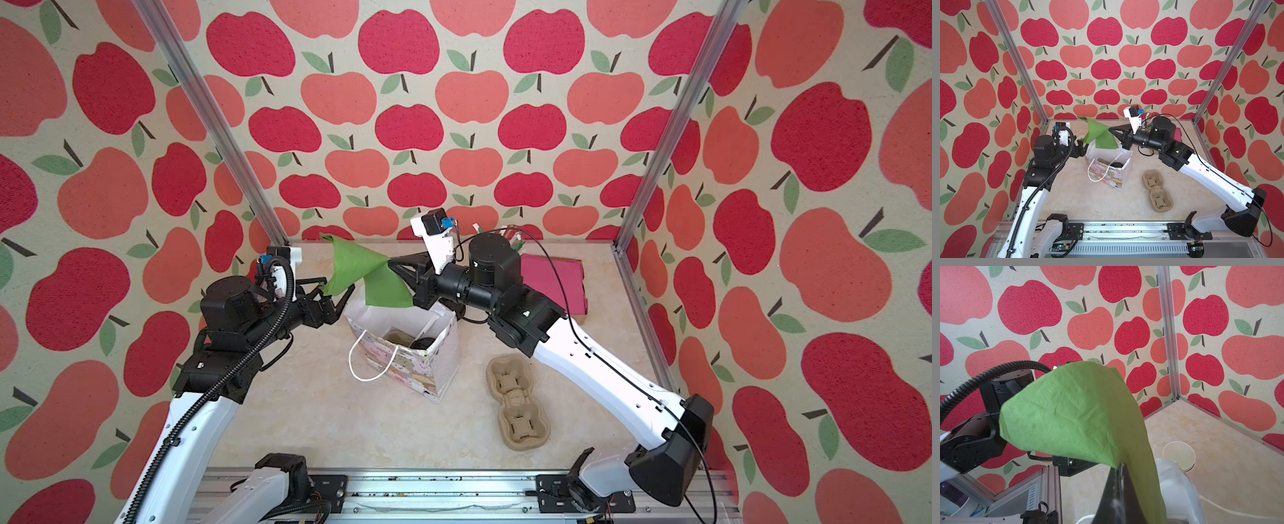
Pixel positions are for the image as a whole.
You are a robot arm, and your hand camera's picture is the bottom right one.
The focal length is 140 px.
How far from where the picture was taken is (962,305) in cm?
41.7

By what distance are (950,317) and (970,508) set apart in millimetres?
688

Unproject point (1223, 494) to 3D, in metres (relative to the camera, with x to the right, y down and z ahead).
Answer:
(0.324, 0.269, 0.417)

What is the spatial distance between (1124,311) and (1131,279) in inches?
4.35

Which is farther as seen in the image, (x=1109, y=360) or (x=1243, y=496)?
(x=1109, y=360)

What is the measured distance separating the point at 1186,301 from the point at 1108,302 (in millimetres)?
321

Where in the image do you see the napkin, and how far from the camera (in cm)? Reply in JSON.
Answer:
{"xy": [1074, 411], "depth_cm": 9.0}

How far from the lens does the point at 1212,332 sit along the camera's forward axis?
1.716 feet

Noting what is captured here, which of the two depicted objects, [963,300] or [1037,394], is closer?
[1037,394]

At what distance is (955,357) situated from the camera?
0.453m

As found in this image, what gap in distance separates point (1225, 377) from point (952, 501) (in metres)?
1.237

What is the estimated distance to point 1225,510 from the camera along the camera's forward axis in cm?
38.9

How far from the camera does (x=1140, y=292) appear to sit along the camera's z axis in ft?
1.935

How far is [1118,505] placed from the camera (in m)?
0.065

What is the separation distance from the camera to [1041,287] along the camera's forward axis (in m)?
0.465

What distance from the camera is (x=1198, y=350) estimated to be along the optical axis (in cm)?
60.6

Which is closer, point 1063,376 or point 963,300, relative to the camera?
point 1063,376

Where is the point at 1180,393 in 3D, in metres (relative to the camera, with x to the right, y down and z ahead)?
(0.397, -0.011, 0.815)
